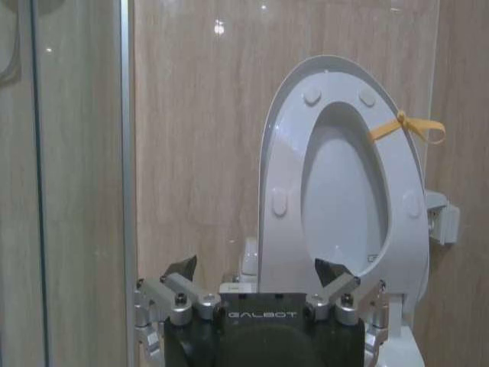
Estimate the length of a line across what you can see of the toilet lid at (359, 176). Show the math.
Actual size ≈ 34.7 cm
Opposite edges: (260, 174), (422, 178)
Size in pixels = √((422 − 260)² + (178 − 174)²) = 162 px
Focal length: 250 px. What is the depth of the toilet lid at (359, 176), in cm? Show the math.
Distance from the camera = focal length × actual size ÷ size in pixels = 250 × 34.7 ÷ 162 = 53.5 cm
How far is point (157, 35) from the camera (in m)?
0.813
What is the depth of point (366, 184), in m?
0.591
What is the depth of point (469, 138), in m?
0.730
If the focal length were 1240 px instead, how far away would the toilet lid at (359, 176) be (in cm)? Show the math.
Distance from the camera = focal length × actual size ÷ size in pixels = 1240 × 34.7 ÷ 162 = 265.6 cm
